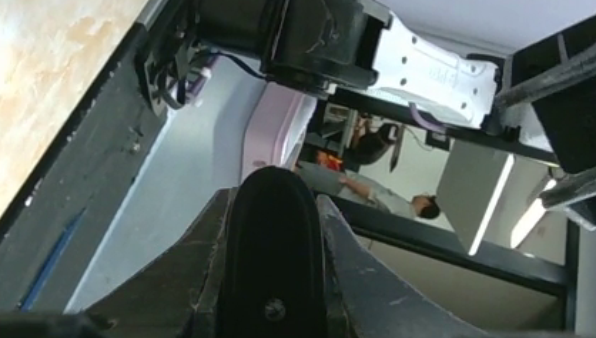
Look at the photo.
Q: In terms of distance to the camera, which is greater: the point at (139,60) or the remote at (273,315)?
A: That's the point at (139,60).
Q: Work out how far the point at (114,139) is from the camera's viewpoint. Round it.
A: Roughly 43 cm from the viewpoint.
Q: Which one is deeper in the image, the point at (409,295) or the point at (360,14)?
A: The point at (360,14).
Q: Let me know the depth of the point at (578,191). Round it.
A: Maybe 22 cm.
